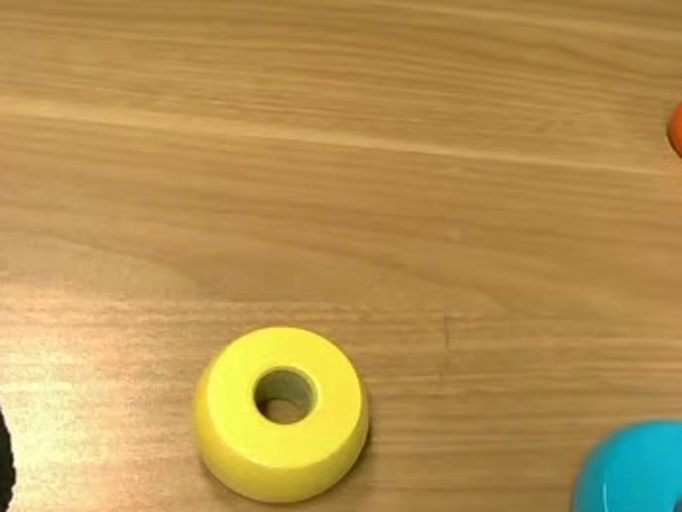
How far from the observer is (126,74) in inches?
12.28

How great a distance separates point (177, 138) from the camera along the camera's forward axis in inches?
11.55

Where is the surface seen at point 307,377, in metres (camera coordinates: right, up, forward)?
(-0.009, -0.033, 0.215)

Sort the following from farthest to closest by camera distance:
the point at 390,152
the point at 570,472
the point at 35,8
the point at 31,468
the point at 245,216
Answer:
the point at 35,8 → the point at 390,152 → the point at 245,216 → the point at 570,472 → the point at 31,468

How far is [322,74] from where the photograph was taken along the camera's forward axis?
1.089ft

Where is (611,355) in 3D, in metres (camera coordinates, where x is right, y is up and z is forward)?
(0.092, -0.034, 0.260)

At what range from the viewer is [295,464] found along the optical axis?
0.198 meters

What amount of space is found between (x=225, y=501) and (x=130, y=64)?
0.624 ft

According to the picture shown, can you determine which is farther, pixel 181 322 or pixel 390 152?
pixel 390 152

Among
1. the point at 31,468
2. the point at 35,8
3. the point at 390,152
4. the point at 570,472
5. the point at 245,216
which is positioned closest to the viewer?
the point at 31,468

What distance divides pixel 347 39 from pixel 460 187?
10.1 cm

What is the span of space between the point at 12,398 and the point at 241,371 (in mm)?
66

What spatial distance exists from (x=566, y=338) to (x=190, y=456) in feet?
0.425

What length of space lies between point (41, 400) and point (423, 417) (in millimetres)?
111

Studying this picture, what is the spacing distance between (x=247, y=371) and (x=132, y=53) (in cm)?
17.4

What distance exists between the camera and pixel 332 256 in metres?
0.268

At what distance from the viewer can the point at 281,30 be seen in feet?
1.144

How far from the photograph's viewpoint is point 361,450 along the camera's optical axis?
0.737ft

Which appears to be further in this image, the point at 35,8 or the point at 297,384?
the point at 35,8

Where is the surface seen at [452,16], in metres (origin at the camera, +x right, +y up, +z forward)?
(0.057, 0.123, 0.379)

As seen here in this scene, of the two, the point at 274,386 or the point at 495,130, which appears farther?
the point at 495,130

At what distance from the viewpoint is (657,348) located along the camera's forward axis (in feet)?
0.867

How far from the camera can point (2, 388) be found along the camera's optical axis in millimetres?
220
